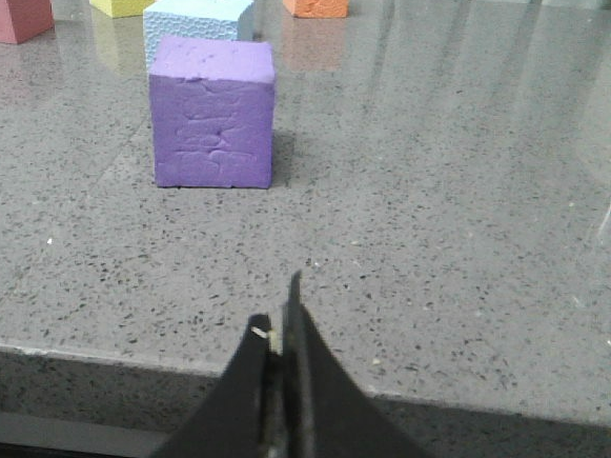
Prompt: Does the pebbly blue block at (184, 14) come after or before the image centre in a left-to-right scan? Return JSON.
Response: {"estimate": "before"}

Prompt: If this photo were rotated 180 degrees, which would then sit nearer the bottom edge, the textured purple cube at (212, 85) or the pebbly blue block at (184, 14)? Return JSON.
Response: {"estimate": "the pebbly blue block"}

